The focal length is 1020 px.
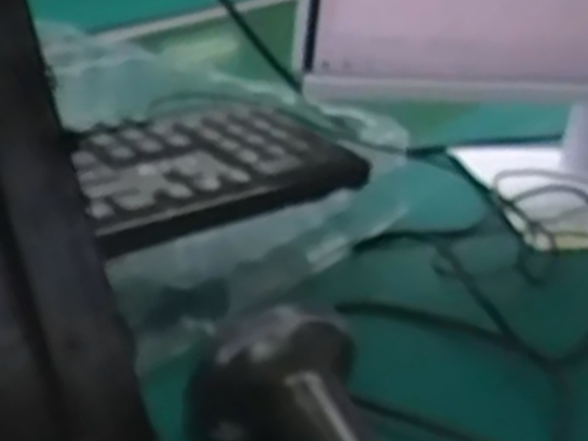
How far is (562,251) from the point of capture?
634 millimetres

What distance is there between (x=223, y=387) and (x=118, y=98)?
41.4 cm

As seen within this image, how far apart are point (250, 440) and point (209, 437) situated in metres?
0.024

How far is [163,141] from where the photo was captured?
22.10 inches

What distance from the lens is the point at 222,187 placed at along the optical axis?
1.707 feet

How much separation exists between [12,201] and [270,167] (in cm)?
20.6

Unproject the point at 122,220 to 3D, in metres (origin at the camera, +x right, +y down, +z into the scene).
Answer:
(-0.080, 0.000, 0.480)

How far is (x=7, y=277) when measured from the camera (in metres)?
0.356

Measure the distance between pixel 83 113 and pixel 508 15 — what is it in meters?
0.333

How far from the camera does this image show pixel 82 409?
37.6cm

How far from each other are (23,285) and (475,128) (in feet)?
1.716

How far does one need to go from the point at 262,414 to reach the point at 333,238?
22.3 cm

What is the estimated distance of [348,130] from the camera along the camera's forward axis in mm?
705

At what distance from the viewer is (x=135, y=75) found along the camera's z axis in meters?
0.789

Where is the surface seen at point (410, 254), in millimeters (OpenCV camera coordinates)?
(75, 22, 649)

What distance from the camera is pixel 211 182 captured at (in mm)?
521

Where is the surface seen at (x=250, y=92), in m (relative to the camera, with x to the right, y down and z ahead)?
(-0.032, -0.093, 0.752)

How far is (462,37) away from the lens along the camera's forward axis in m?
0.745
